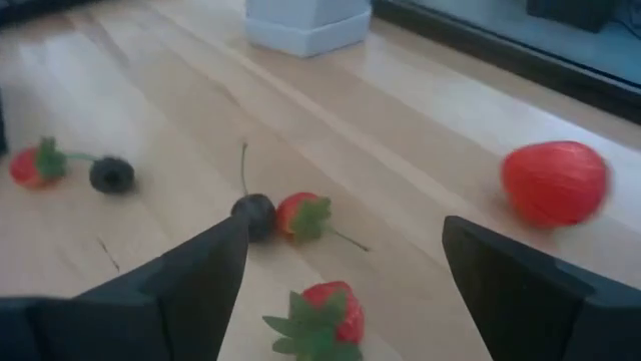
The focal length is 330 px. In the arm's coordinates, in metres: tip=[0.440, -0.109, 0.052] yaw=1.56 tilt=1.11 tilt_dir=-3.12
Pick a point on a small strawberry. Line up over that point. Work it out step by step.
Small strawberry: at (322, 329)
Spot straight below the gripper: (351, 284)
Error right in the image ≈ -0.012 m
Error up in the image ≈ -0.017 m
Image right, in the arm's axes = (cos(yaw), sin(yaw)) = (cos(1.56), sin(1.56)) = (0.011, 1.000)
Image up, in the arm's axes = (-sin(yaw), cos(yaw)) = (-1.000, 0.011)
Move = error right × image right + error up × image up = -0.012 × (0.011, 1.000) + (-0.017) × (-1.000, 0.011) = (0.017, -0.012) m
Target = tip + move = (0.440, -0.109) + (0.017, -0.012) = (0.457, -0.121) m
Distance to move = √(0.017² + (-0.012)²) = 0.021 m
Already lined up (within 0.02 m)? 0.021 ≥ 0.02, so no
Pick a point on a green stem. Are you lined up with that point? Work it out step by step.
Green stem: at (328, 227)
Spot straight below the gripper: (351, 284)
Error right in the image ≈ -0.009 m
Error up in the image ≈ 0.045 m
Image right, in the arm's axes = (cos(yaw), sin(yaw)) = (cos(1.56), sin(1.56)) = (0.011, 1.000)
Image up, in the arm's axes = (-sin(yaw), cos(yaw)) = (-1.000, 0.011)
Move = error right × image right + error up × image up = -0.009 × (0.011, 1.000) + 0.045 × (-1.000, 0.011) = (-0.045, -0.009) m
Target = tip + move = (0.440, -0.109) + (-0.045, -0.009) = (0.395, -0.118) m
Distance to move = √((-0.045)² + (-0.009)²) = 0.046 m
Lined up (within 0.02 m)? 0.046 ≥ 0.02, so no
